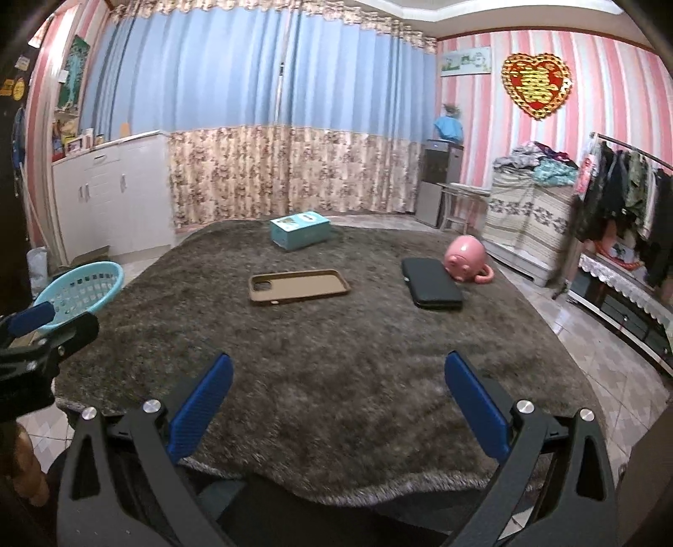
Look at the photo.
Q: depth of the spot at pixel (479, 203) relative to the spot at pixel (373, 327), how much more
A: 2.08 m
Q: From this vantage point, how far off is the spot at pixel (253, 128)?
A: 2.05 m
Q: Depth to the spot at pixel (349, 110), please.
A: 2.34 m
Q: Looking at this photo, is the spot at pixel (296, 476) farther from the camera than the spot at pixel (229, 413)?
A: No
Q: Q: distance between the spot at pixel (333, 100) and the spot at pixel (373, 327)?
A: 2.66 m
